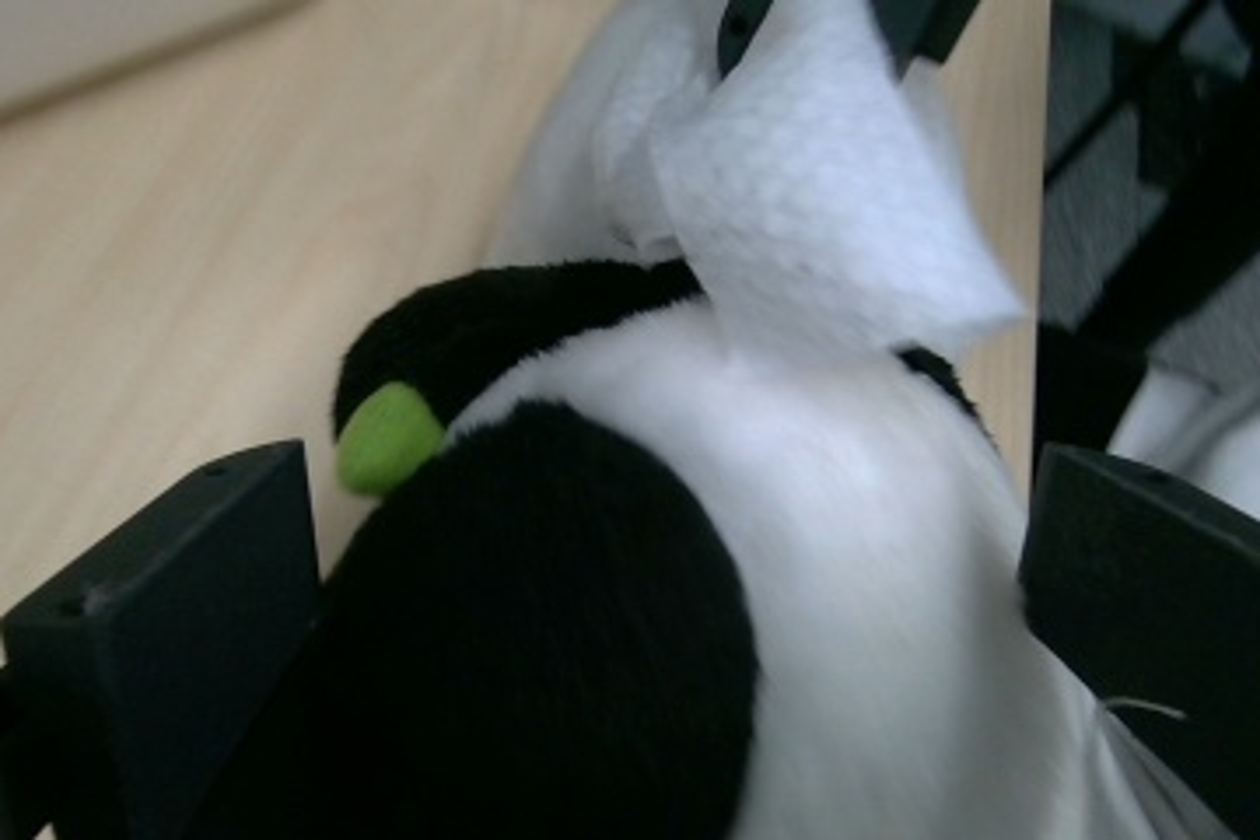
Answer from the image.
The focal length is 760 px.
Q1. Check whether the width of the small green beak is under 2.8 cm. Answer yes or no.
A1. yes

